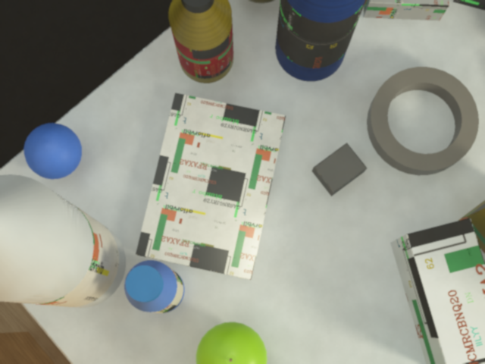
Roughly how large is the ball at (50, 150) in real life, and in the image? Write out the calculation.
Physical size ≈ 5.4 cm
Opposite edges: (24, 150), (81, 150)
Apparent size = 81 - 24 = 57 px
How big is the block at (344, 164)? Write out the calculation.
Physical size ≈ 4.6 cm
Opposite edges: (321, 182), (357, 155)
Apparent size = √((357 - 321)² + (182 - 155)²) = 45 px
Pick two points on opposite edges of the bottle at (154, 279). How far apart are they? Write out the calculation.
Physical size ≈ 4.5 cm
Opposite edges: (154, 260), (154, 312)
Apparent size = 312 - 260 = 52 px
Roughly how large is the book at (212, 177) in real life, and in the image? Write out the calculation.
Physical size ≈ 17.3 cm
Opposite edges: (193, 267), (228, 104)
Apparent size = √((228 - 193)² + (267 - 104)²) = 167 px
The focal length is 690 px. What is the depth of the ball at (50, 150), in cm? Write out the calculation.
Depth = focal length · physical size / apparent size = 690 · 5.4 / 57 = 65.4 cm
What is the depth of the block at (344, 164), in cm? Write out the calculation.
Depth = focal length · physical size / apparent size = 690 · 4.6 / 45 = 70.5 cm
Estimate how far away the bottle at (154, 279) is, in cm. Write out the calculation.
Depth = focal length · physical size / apparent size = 690 · 4.5 / 52 = 59.7 cm
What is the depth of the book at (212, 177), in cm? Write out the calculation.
Depth = focal length · physical size / apparent size = 690 · 17.3 / 167 = 71.5 cm
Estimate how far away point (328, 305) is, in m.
0.699
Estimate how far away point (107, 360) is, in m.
0.689
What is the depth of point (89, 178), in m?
0.726
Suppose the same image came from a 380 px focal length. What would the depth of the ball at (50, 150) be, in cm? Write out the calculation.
Depth = focal length · physical size / apparent size = 380 · 5.4 / 57 = 36.0 cm
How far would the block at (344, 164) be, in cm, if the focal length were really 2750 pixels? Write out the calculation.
Depth = focal length · physical size / apparent size = 2750 · 4.6 / 45 = 281.1 cm
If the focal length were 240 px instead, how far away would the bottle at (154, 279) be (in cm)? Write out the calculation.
Depth = focal length · physical size / apparent size = 240 · 4.5 / 52 = 20.8 cm
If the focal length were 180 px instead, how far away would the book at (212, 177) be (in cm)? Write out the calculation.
Depth = focal length · physical size / apparent size = 180 · 17.3 / 167 = 18.6 cm
